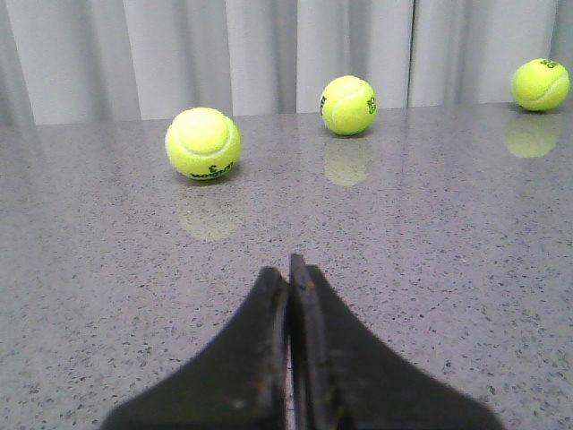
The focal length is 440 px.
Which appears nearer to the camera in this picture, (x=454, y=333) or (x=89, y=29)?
(x=454, y=333)

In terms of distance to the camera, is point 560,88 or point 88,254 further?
point 560,88

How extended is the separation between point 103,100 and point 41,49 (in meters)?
0.099

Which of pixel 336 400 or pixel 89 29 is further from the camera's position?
pixel 89 29

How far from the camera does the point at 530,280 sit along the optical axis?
251 millimetres

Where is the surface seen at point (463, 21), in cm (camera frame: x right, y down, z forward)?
(24.2, -23.8, 60.8)

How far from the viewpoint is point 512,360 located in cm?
19.9

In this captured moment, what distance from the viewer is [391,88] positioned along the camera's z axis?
2.074 ft

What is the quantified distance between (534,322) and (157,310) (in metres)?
0.196

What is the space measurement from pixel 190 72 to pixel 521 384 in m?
0.564

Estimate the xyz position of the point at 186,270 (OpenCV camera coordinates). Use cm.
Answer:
(-6.4, 4.7, 27.8)

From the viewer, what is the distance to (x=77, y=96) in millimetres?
630

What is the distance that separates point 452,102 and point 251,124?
0.301 m

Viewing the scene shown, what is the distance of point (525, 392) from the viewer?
182 millimetres

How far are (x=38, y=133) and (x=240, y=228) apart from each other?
0.422 meters

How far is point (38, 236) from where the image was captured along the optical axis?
0.329 metres

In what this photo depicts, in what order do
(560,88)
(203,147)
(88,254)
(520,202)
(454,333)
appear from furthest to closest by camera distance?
1. (560,88)
2. (203,147)
3. (520,202)
4. (88,254)
5. (454,333)

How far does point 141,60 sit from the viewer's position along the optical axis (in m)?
0.613

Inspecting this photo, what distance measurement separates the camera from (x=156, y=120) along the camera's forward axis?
25.30 inches

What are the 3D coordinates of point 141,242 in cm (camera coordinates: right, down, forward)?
(-10.3, 3.4, 31.3)

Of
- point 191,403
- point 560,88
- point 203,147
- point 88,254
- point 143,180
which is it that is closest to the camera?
point 191,403

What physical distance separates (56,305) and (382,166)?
0.983 feet

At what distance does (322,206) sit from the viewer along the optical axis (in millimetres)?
352
